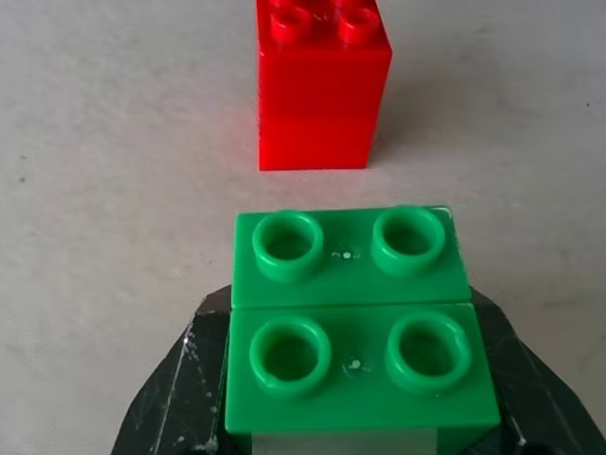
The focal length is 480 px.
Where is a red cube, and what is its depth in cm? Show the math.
Position in the image: (326, 52)
Opposite edges: (258, 72), (387, 69)
Apparent size = √((387 − 258)² + (72 − 69)²) = 129 px
Actual size ≈ 3.1 cm
Depth = focal length × actual size ÷ apparent size = 480 × 3.1 ÷ 129 = 11.5 cm
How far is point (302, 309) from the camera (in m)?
0.070
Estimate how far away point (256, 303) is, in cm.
7.1
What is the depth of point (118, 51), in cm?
17.1
